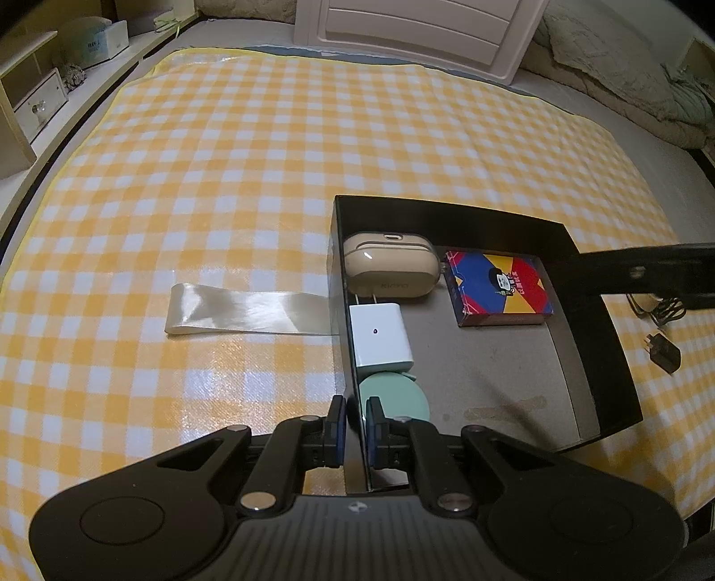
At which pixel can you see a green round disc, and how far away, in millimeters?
(397, 398), 198 millimeters

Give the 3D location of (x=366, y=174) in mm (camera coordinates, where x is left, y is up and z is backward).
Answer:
(-11, 155, -318)

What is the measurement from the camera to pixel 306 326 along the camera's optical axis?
229mm

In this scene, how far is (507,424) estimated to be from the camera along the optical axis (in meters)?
0.22

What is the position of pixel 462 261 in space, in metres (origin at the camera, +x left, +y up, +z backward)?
(-0.087, 0.052, -0.259)

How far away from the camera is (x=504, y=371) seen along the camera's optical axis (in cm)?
23.9

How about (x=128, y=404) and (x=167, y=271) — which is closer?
(x=128, y=404)

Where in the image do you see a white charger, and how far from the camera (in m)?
(380, 338), 0.205 m

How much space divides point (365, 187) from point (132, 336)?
0.806ft

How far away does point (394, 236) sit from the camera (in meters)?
0.23

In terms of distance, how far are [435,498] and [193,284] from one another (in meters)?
0.23

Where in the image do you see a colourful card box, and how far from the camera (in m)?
[498,286], 0.254 m

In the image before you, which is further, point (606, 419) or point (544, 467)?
point (606, 419)

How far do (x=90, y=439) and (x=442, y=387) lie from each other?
0.25m

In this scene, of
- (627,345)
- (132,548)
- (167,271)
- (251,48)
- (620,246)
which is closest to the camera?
(132,548)

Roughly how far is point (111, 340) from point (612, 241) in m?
0.56

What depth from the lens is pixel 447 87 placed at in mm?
437

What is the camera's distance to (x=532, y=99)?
48.4 centimetres

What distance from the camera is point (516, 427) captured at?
21.9 cm

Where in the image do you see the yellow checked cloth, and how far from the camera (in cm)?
(223,178), 27.7 cm

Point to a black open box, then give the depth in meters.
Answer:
(446, 207), 0.223 meters

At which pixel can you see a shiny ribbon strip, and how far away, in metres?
[250, 315], 0.222 metres

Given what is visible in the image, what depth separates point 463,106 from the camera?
428 millimetres
